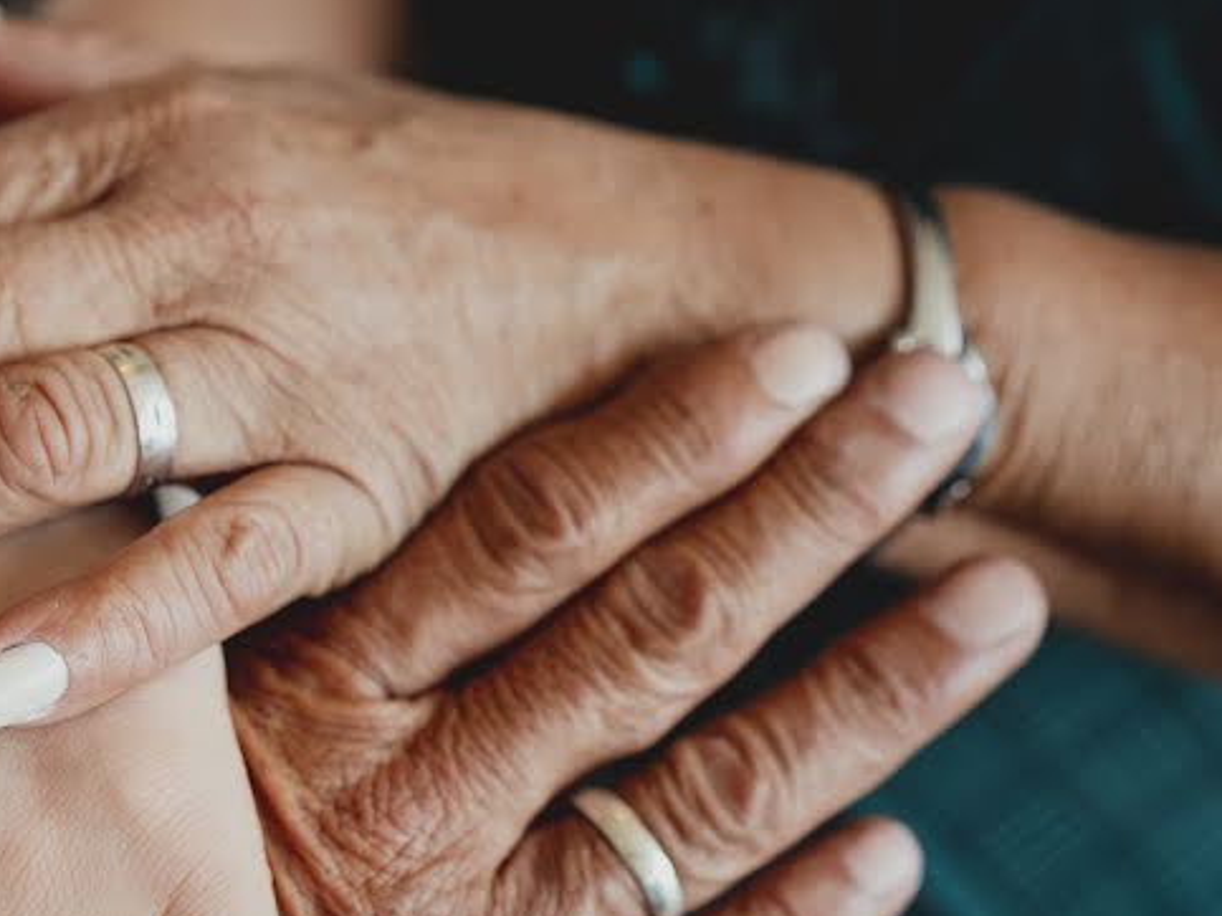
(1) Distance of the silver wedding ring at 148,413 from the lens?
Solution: It's roughly 14.5 inches from the lens.
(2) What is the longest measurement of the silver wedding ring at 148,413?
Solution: Roughly 0.8 inches at its longest.
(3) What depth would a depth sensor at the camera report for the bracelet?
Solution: About 16.0 inches from the camera.
